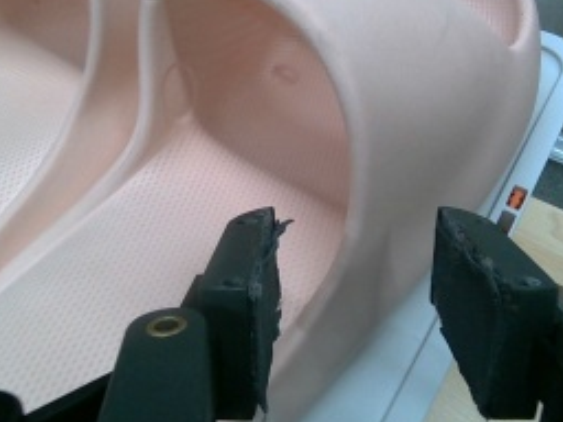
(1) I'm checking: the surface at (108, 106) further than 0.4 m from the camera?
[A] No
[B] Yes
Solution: [A] No
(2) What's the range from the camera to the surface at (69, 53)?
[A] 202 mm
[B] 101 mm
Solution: [A] 202 mm
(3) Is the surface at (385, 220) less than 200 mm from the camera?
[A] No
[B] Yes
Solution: [B] Yes
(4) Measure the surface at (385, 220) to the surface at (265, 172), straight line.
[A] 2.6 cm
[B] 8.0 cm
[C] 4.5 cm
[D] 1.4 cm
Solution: [B] 8.0 cm
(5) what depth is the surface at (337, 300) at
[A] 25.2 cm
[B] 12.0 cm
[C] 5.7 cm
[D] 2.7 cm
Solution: [B] 12.0 cm
